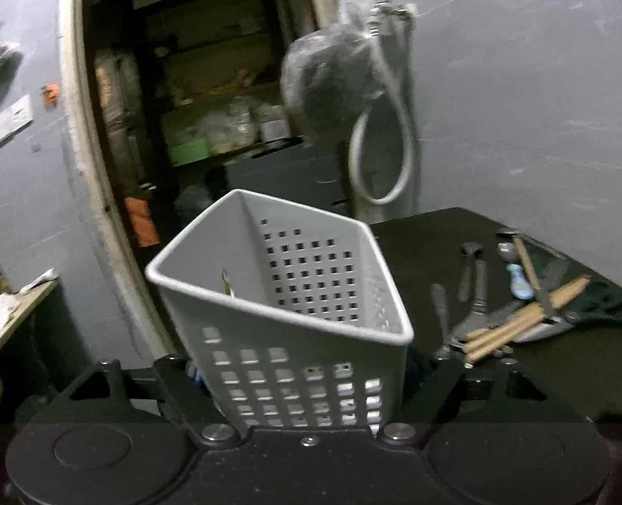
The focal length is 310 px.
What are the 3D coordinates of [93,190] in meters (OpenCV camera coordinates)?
(-0.596, -0.180, 0.689)

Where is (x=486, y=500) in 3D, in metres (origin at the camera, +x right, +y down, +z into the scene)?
(0.029, 0.040, 0.032)

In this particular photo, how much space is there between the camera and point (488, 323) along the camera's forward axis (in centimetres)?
27.1

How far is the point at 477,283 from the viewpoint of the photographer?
34.3 centimetres

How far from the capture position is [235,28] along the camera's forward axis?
1.618 metres

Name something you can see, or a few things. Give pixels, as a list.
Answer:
- grey perforated utensil caddy (280, 297)

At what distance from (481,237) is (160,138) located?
1841 mm

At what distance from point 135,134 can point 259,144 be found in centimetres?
82.1

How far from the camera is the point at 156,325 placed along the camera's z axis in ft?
2.944

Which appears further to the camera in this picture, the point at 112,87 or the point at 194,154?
the point at 194,154

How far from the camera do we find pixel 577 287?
28.0 centimetres

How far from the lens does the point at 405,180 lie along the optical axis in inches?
30.66

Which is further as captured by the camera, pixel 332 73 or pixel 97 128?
pixel 97 128

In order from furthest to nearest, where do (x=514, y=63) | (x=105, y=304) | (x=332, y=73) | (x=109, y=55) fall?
(x=109, y=55), (x=105, y=304), (x=332, y=73), (x=514, y=63)

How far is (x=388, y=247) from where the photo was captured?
1.640 feet

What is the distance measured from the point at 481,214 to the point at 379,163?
0.353 m

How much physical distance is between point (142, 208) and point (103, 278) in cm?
83.1

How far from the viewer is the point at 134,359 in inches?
34.22
